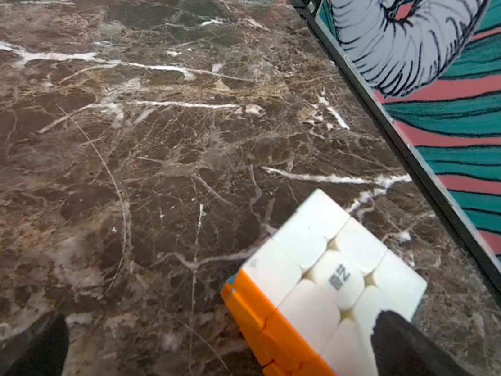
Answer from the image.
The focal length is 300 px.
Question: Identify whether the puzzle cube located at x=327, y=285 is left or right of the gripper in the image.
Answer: right

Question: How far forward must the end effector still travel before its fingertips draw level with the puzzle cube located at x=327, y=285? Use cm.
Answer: 2.0 cm

